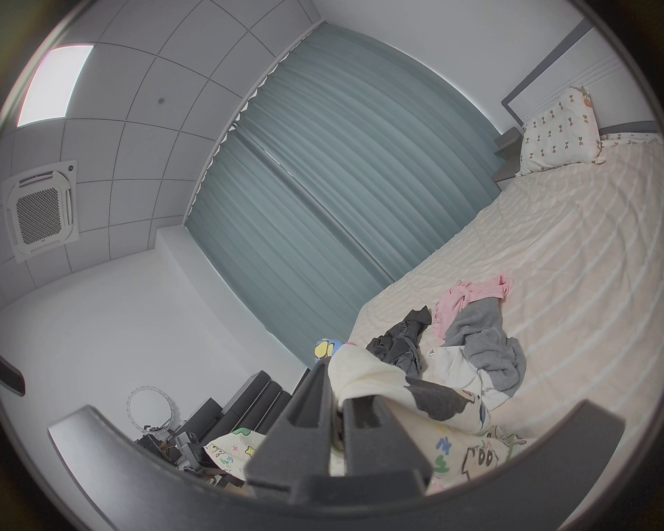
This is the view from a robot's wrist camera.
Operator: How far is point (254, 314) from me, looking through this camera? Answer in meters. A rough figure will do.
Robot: Approximately 2.2 meters
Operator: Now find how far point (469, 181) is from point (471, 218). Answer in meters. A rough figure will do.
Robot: Approximately 0.3 meters
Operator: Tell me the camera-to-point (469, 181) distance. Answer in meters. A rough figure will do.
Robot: Approximately 1.2 meters
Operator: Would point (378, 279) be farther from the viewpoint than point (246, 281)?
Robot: No
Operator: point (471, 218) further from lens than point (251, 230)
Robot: No
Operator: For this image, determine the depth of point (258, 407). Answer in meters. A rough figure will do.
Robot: Approximately 1.5 meters
